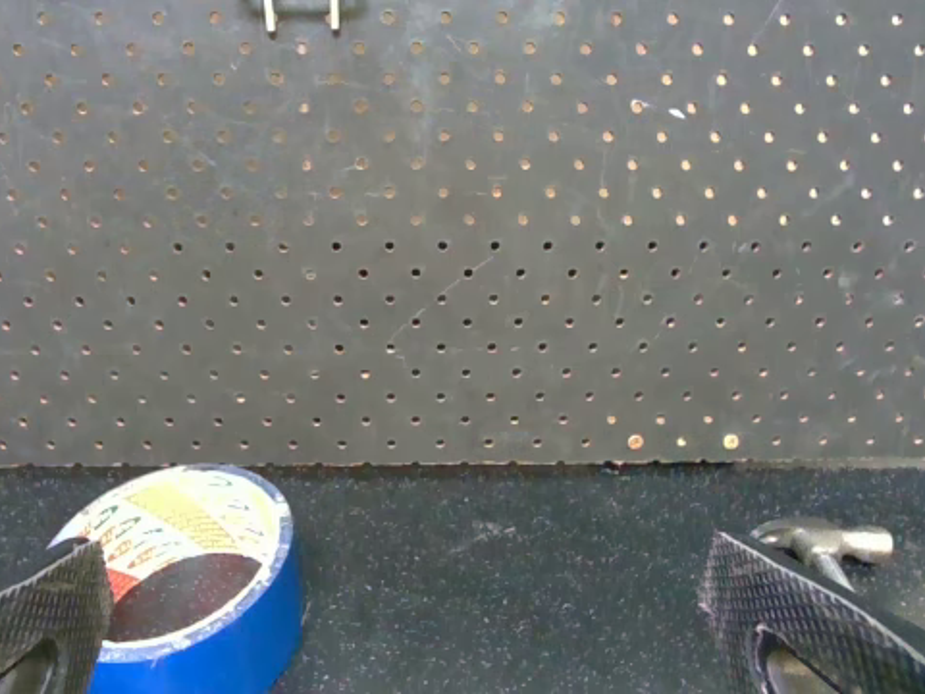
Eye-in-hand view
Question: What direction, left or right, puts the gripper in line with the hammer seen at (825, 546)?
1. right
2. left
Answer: 1. right

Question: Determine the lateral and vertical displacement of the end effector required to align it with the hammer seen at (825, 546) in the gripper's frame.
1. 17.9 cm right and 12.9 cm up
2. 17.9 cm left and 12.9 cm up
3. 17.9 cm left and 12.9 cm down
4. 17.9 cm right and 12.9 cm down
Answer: 4. 17.9 cm right and 12.9 cm down

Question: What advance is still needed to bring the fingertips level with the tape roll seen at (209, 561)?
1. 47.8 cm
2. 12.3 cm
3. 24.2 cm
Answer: 2. 12.3 cm

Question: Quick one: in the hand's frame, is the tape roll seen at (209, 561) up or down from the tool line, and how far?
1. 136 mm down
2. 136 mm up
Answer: 1. 136 mm down

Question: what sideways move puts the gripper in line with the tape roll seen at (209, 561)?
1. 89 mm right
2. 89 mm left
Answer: 2. 89 mm left

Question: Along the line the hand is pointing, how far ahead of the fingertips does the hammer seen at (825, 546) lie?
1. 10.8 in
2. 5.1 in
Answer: 2. 5.1 in

